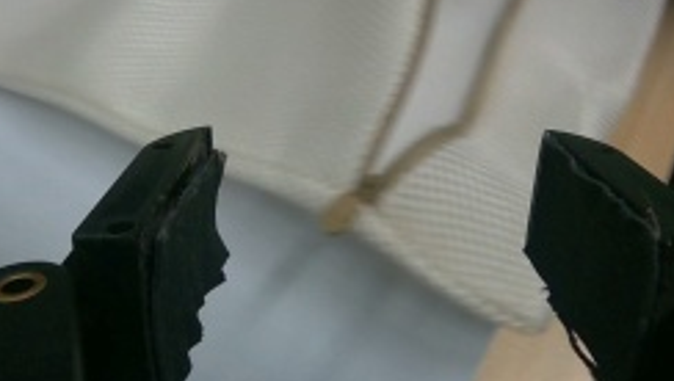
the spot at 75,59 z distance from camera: 30.1 centimeters.
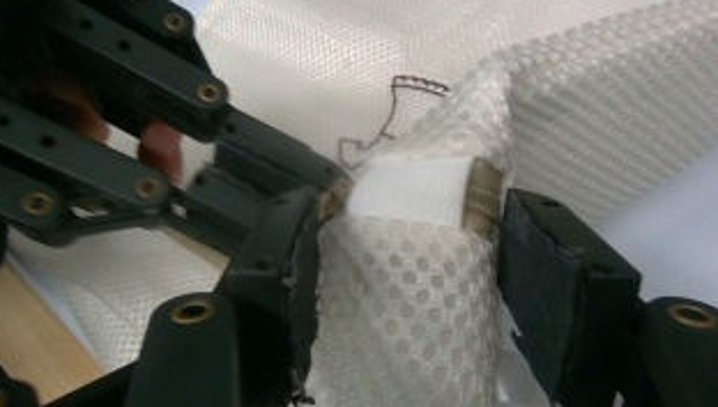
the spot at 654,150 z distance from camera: 18.2 centimeters.
